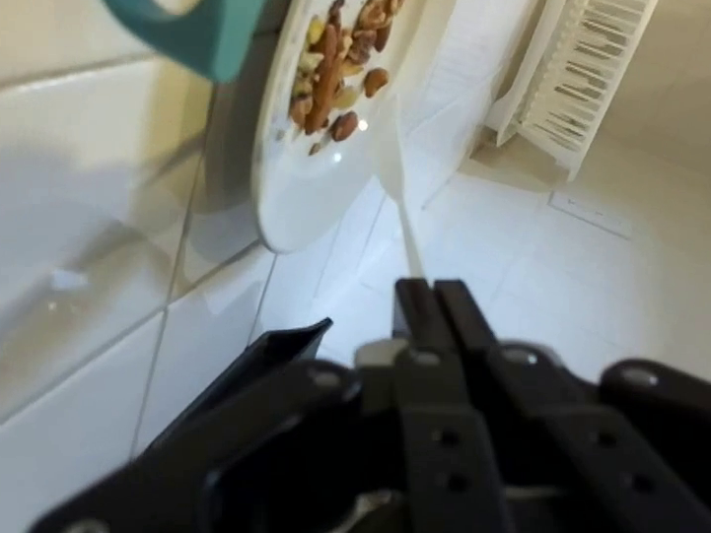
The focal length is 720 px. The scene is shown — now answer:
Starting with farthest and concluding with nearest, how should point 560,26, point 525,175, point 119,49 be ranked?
point 525,175
point 560,26
point 119,49

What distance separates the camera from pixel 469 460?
0.095m

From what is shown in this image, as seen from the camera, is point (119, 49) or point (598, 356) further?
point (598, 356)

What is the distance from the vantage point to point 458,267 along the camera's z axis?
0.764 metres

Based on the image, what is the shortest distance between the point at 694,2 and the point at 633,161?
294 mm

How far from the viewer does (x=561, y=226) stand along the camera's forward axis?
3.128ft

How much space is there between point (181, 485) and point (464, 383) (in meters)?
0.051

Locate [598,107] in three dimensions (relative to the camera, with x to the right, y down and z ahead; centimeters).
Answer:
(33.8, -22.4, 103.5)

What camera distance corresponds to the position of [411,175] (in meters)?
0.692

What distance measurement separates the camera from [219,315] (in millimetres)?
359

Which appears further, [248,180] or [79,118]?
[248,180]

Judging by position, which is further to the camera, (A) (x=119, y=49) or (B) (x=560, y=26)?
(B) (x=560, y=26)

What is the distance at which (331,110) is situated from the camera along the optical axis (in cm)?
34.2

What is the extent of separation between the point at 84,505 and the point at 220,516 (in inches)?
0.68

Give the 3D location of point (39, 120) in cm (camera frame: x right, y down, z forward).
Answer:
(-7.7, -3.6, 17.0)

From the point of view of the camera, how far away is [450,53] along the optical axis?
0.591 meters

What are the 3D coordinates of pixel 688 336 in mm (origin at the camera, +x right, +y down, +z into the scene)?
(352, 74, 799)

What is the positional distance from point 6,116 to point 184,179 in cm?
9.8

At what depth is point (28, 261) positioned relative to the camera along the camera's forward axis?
19.3 cm

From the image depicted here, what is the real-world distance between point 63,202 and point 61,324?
0.048 m

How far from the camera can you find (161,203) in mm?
248

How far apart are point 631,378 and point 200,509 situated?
0.073 meters

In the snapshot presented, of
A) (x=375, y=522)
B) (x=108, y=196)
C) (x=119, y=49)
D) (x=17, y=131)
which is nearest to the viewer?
(x=375, y=522)
